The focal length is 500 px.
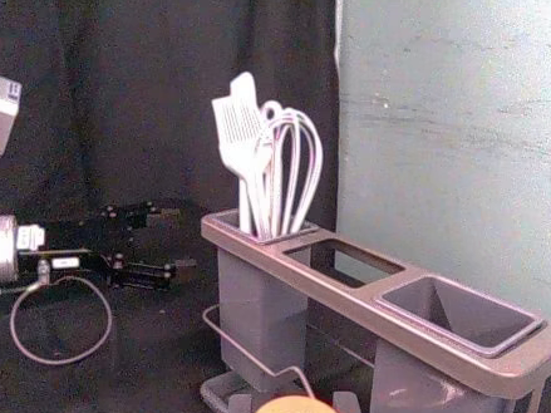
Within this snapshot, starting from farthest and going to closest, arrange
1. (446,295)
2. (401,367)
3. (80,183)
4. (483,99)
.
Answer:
(80,183)
(483,99)
(446,295)
(401,367)

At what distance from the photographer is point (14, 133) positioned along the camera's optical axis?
0.756 meters

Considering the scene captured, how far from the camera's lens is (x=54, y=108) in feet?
2.552

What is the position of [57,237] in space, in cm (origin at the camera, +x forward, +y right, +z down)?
(42.5, -19.1, 2.8)

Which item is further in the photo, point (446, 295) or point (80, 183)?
point (80, 183)

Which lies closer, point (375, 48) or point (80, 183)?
point (80, 183)

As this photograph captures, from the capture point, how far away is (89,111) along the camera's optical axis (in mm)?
816

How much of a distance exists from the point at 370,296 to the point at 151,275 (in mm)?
235

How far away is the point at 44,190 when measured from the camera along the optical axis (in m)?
0.796

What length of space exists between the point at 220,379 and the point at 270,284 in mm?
126

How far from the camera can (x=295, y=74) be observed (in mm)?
963

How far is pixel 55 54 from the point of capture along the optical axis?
76.0cm

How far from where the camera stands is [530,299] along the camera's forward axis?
777 millimetres

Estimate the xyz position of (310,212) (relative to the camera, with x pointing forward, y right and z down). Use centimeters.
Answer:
(104.4, 7.3, 1.4)

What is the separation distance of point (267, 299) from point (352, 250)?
0.216ft

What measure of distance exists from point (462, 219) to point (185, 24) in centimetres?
58.1

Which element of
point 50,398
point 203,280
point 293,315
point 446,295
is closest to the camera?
point 446,295

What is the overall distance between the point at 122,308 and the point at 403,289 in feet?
1.243

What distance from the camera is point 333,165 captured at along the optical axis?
101.5 centimetres

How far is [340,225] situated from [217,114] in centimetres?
76.1

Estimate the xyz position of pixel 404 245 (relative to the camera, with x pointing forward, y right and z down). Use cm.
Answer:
(94.4, 24.5, 7.5)

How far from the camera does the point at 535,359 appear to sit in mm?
203

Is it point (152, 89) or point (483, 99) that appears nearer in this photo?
point (483, 99)
